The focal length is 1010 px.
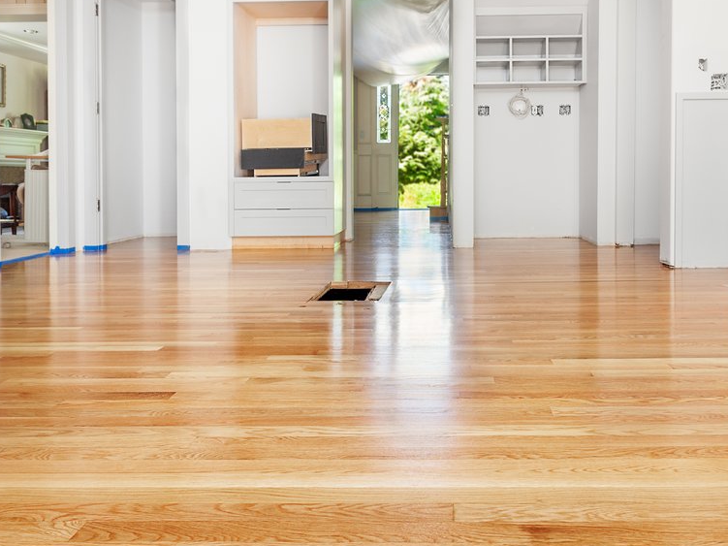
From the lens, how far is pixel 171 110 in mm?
9540

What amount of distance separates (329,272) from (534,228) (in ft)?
11.5

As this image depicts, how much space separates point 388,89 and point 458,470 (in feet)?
47.4

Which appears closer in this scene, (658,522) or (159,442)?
(658,522)

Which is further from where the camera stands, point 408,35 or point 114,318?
point 408,35

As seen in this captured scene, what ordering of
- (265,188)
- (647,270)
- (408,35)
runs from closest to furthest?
1. (647,270)
2. (265,188)
3. (408,35)

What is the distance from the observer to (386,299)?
177 inches

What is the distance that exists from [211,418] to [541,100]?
23.1ft

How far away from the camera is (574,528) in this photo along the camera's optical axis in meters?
1.47

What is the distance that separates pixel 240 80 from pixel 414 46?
5.12m

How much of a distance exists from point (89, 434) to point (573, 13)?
707 cm

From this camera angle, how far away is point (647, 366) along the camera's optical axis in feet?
9.16

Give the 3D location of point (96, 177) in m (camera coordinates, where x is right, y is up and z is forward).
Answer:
(-2.05, 0.73, 8.02)

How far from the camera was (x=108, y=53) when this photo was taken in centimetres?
847

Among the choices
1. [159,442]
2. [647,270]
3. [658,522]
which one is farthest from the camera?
[647,270]

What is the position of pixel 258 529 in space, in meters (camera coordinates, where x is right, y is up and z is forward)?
(-0.16, -0.38, 1.50)

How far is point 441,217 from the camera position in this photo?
13.1 metres

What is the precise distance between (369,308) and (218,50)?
4.45 meters

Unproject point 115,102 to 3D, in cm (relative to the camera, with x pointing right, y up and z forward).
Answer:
(-205, 142, 869)

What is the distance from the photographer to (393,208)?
16.1 meters

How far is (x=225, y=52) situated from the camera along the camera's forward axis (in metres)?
8.03

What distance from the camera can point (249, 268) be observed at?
20.6 ft

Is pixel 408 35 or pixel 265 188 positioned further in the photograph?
pixel 408 35
